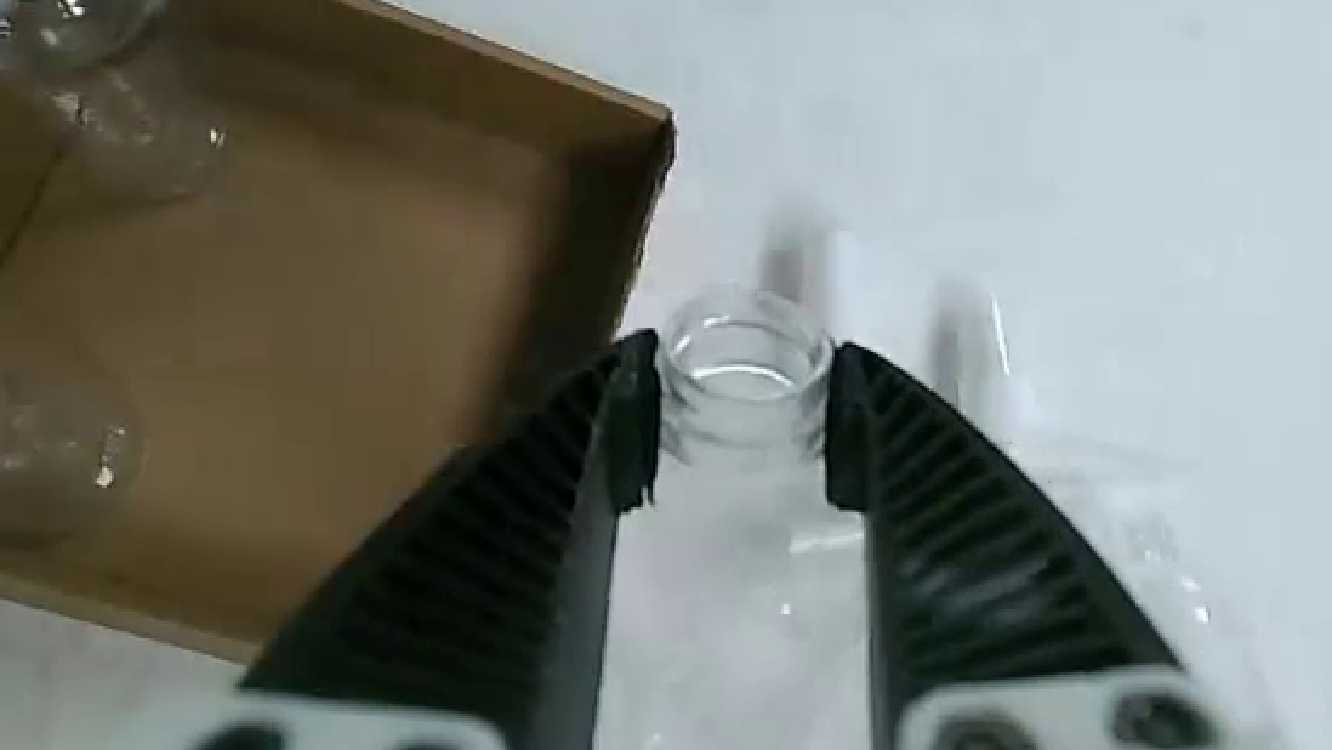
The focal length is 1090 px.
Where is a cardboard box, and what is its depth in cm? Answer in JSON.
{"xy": [413, 243], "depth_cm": 31.7}
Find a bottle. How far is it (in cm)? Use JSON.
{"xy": [88, 49], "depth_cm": 22.6}
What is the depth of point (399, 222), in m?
0.32
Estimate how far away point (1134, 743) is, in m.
0.08
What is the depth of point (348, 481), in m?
0.29
